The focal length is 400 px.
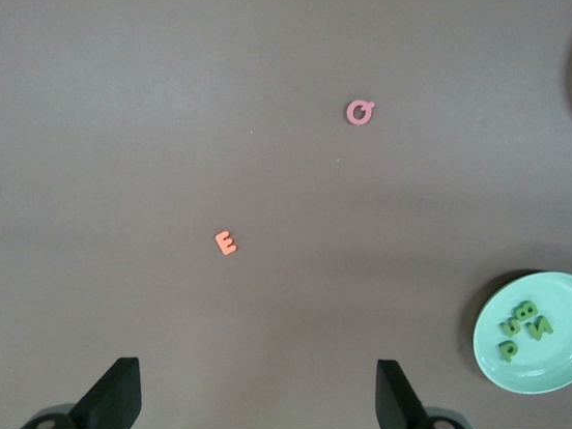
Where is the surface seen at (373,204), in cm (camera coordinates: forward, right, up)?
(57.8, 12.6, 1.4)

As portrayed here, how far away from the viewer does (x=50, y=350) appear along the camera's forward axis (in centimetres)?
62.6

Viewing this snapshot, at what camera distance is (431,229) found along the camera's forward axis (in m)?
0.585

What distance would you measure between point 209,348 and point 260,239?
0.196 meters

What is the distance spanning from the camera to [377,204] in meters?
0.578

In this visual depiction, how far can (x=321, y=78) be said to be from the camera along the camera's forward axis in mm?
546

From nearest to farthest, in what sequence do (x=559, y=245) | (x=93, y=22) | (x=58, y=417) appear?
(x=58, y=417)
(x=93, y=22)
(x=559, y=245)

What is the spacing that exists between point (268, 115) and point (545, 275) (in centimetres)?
45.7

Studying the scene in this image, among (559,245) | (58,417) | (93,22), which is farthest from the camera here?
(559,245)

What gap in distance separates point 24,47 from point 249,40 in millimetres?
302

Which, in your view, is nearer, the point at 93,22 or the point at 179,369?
the point at 93,22

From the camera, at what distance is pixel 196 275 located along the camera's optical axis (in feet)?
1.971

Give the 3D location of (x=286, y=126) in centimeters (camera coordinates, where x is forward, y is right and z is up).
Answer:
(55.9, 0.1, 12.0)

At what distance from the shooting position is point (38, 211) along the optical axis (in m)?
0.583

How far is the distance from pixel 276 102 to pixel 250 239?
7.78 inches

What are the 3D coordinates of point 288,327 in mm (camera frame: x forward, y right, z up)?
(616, 4, -176)

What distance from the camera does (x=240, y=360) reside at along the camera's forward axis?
0.627 metres

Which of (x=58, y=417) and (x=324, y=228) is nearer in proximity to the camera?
(x=58, y=417)

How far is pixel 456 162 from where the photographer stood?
1.860 ft

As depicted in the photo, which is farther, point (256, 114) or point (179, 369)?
point (179, 369)

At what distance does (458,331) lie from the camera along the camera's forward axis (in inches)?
24.28

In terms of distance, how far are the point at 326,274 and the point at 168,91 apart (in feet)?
1.121

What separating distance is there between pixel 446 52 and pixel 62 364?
73.8 cm
